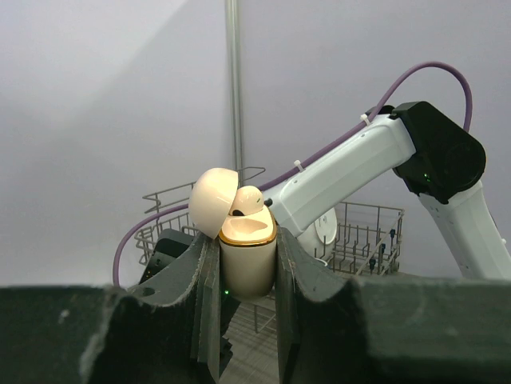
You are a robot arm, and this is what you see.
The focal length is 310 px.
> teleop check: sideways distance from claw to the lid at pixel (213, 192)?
Left by 1.1 cm.
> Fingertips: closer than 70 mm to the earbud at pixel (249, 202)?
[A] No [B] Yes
B
